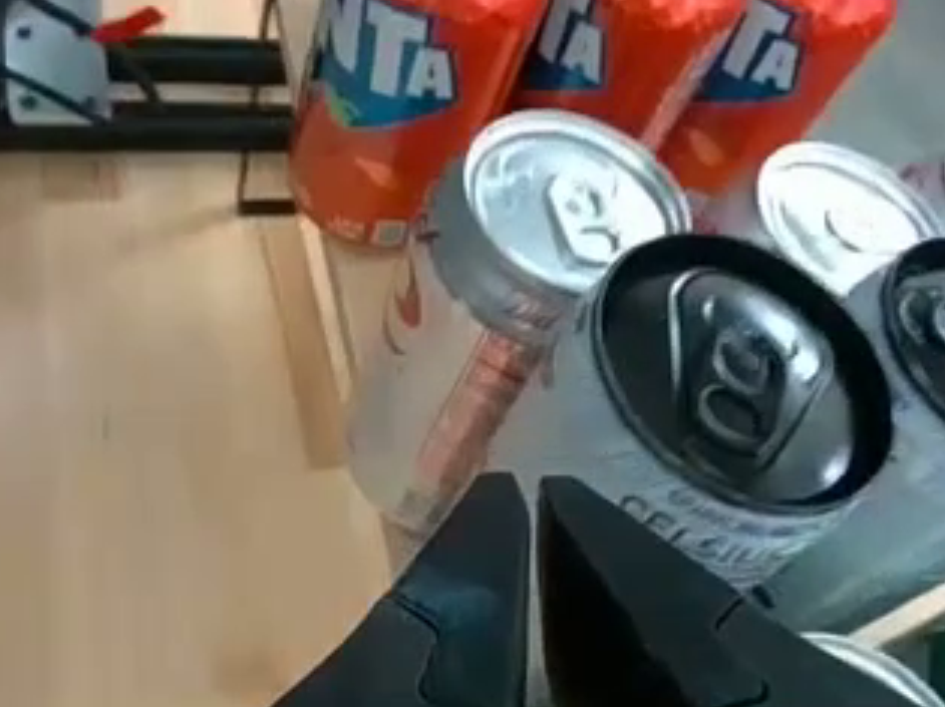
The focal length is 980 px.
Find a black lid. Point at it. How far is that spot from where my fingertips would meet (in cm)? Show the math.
Where the fingertips would meet: pixel (550, 522), depth ≈ 10.9 cm
Black lid: pixel (741, 371), depth ≈ 15.7 cm
Forward = object depth − fingertip depth = 15.7 − 10.9 = 4.8 cm
Right of the fingertips ≈ 3.5 cm
Down from the fingertips ≈ -1.6 cm
Distance = √(forward² + right² + down²) = √(4.8² + 3.5² + (-1.6)²) = 6.2 cm
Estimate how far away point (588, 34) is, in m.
0.301
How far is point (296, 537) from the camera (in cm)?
44.0
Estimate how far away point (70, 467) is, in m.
0.429
